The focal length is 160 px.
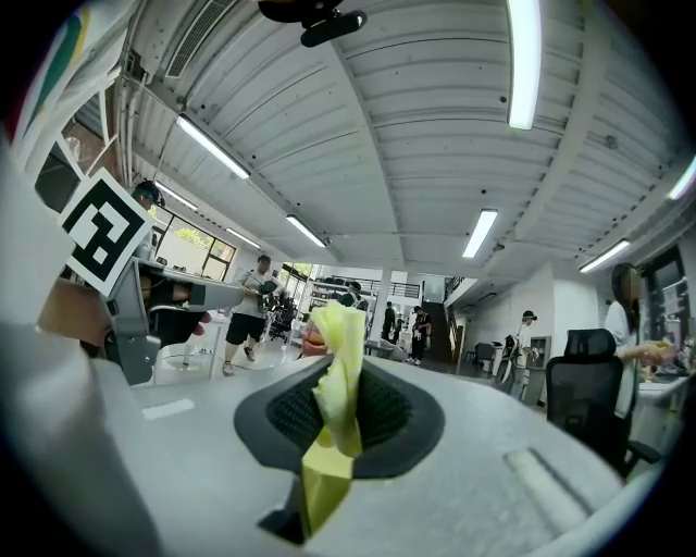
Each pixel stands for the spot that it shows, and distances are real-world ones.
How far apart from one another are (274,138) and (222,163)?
1.244 metres

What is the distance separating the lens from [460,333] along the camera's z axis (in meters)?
4.490

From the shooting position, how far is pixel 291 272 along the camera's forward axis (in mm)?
5423

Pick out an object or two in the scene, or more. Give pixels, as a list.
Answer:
- cloth [337,374]

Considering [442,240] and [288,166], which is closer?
[288,166]

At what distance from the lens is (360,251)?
4.272 m

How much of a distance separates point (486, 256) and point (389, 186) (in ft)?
8.739

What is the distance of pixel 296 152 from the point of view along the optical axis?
1.796 meters

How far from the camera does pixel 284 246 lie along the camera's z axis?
5.020 metres

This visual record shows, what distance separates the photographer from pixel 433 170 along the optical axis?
5.215 ft

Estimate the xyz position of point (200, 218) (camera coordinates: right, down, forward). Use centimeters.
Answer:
(-466.3, -183.2, 414.1)

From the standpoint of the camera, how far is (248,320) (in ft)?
6.192

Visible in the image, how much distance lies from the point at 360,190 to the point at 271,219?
7.638 ft

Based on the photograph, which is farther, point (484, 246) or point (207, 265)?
point (207, 265)

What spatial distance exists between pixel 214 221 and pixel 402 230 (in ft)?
18.114

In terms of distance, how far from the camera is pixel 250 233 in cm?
457.1

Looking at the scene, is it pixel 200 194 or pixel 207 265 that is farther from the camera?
pixel 207 265

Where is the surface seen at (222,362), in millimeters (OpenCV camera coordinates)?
(-1686, 1216, 1791)
